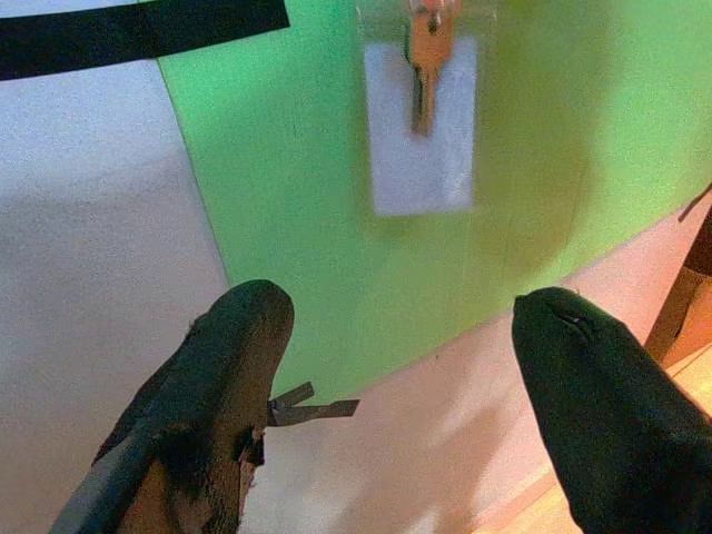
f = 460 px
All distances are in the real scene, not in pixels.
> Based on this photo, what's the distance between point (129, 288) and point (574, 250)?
About 35.3 cm apart.
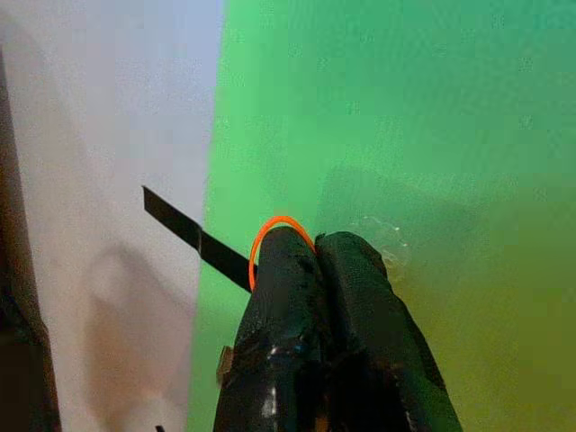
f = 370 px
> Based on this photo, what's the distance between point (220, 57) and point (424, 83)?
About 9.1 cm apart.
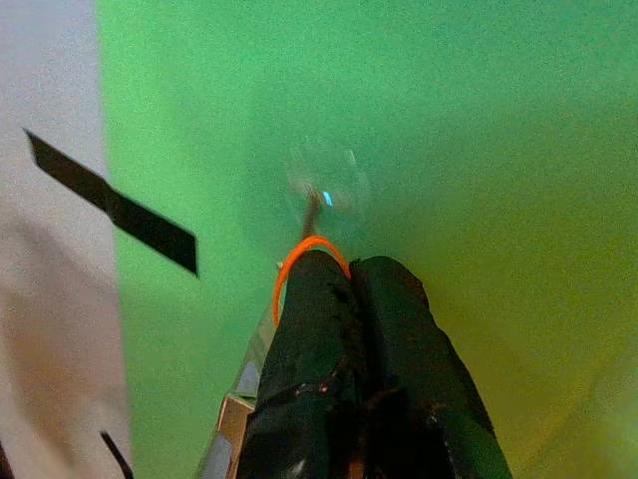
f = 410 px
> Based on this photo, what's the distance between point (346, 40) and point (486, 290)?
About 6.1 cm apart.
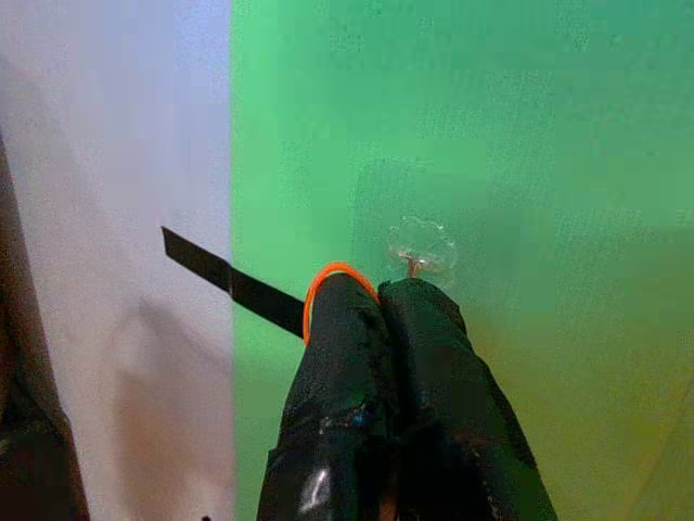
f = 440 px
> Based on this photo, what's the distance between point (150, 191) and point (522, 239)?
About 19.6 cm apart.
